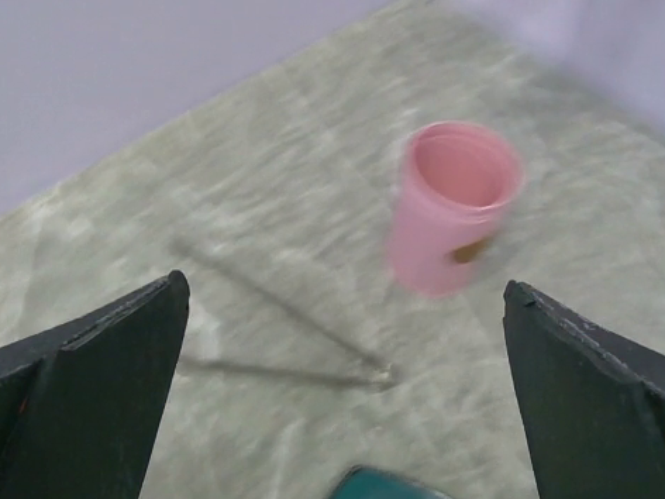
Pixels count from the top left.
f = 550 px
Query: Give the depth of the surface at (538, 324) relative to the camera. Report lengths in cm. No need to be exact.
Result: About 12 centimeters from the camera.
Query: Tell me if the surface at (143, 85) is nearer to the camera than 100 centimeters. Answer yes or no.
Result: Yes.
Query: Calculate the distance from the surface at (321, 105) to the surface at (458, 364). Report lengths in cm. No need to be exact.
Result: 39 centimeters
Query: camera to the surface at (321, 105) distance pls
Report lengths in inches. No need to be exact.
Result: 29 inches.
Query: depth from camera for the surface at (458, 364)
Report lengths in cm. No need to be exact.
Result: I'd say 55 centimeters.
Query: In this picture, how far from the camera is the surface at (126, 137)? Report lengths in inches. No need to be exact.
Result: About 27 inches from the camera.
